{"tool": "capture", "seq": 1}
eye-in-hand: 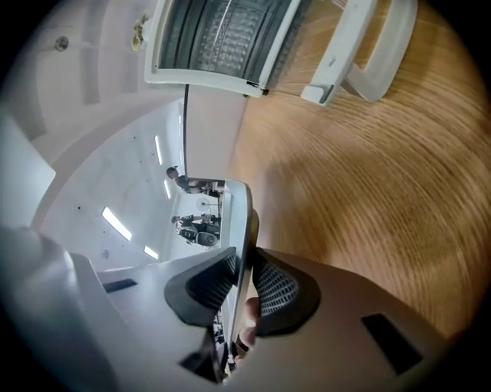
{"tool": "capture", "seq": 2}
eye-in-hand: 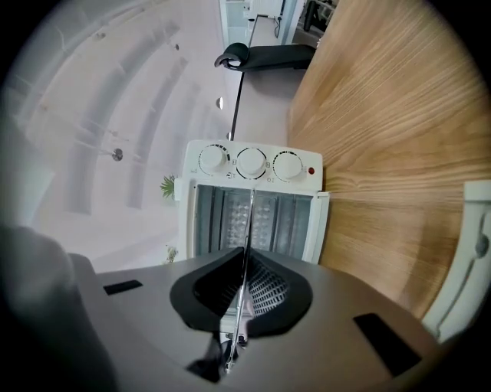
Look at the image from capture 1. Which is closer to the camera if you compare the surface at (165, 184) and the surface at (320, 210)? the surface at (320, 210)
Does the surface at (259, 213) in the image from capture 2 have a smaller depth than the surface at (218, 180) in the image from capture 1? yes
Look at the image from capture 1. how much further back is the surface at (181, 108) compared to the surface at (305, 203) 128 inches
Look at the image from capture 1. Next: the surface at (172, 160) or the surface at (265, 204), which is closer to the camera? the surface at (265, 204)
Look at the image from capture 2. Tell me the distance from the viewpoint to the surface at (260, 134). 18 inches
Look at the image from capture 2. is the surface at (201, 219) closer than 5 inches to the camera no
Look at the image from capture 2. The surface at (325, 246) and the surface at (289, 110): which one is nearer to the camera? the surface at (325, 246)
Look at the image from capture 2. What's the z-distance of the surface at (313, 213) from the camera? 7 inches
